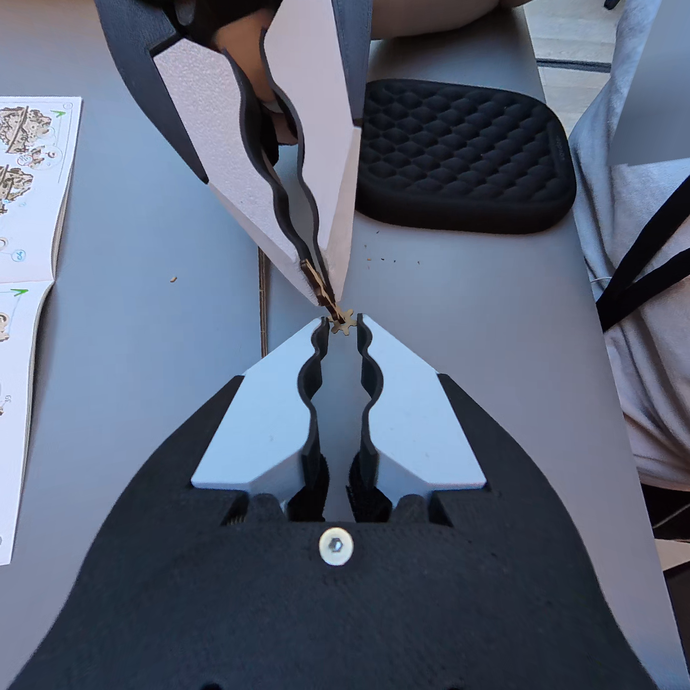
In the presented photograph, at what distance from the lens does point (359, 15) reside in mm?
94

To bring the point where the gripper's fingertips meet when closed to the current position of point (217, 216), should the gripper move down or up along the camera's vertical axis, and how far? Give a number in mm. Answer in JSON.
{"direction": "up", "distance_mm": 75}

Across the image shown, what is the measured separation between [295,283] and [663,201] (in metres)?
0.215

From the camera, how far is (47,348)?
0.556 feet

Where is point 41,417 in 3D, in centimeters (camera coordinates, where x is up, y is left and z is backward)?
(-4.0, 16.7, -16.0)

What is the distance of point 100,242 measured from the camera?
191 mm

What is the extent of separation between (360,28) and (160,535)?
0.494 ft

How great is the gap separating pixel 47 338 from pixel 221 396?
0.163 meters

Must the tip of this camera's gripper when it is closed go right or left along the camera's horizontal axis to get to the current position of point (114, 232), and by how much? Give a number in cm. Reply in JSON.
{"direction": "left", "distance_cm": 15.4}

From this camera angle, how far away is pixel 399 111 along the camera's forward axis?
0.720 feet

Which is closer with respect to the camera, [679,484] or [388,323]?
[388,323]

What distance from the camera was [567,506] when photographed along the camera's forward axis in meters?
0.170

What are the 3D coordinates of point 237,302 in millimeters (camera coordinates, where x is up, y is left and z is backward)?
(28, 70, -188)

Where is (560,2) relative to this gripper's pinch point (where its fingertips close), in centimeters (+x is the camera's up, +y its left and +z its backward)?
(180.1, -114.2, -138.1)

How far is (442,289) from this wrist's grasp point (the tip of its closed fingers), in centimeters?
8.8

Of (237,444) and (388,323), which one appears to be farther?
(388,323)

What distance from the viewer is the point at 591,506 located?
17.1cm

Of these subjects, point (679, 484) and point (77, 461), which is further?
point (679, 484)

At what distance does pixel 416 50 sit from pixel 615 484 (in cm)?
37.6

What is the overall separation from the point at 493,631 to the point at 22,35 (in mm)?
444

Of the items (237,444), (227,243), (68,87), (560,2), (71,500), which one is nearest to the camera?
(237,444)

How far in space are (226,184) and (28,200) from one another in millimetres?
186

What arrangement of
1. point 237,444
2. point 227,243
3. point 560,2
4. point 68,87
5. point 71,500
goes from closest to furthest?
point 237,444
point 71,500
point 227,243
point 68,87
point 560,2

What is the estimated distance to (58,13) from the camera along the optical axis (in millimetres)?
241

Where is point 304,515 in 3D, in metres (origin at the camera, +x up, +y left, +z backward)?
(-0.093, 0.022, -0.158)

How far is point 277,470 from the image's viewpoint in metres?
0.067

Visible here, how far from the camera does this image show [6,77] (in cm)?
21.9
